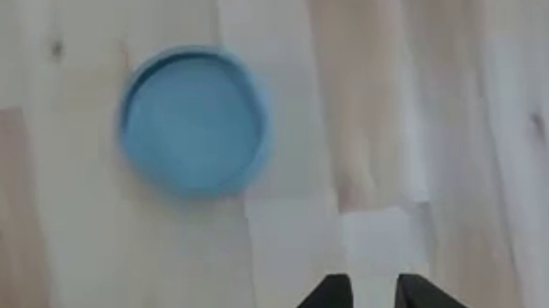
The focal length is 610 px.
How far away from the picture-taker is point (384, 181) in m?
0.287

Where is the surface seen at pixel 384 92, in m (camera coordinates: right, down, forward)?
(0.053, -0.029, 0.294)

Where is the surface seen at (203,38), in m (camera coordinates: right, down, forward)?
(-0.033, -0.055, 0.301)

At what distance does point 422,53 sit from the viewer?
0.971ft

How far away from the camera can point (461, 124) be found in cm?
29.0

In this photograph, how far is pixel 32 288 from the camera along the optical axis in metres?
0.286

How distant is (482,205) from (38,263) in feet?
0.687

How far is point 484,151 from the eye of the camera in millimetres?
288

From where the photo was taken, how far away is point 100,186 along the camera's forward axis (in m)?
0.292

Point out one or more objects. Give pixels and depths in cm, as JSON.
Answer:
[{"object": "can", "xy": [192, 121], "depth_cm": 27.0}]

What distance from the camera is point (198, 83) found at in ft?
0.887

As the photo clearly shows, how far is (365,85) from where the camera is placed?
295 millimetres

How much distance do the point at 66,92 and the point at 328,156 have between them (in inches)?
5.00

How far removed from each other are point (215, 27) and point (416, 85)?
0.101m

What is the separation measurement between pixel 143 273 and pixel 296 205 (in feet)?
0.253
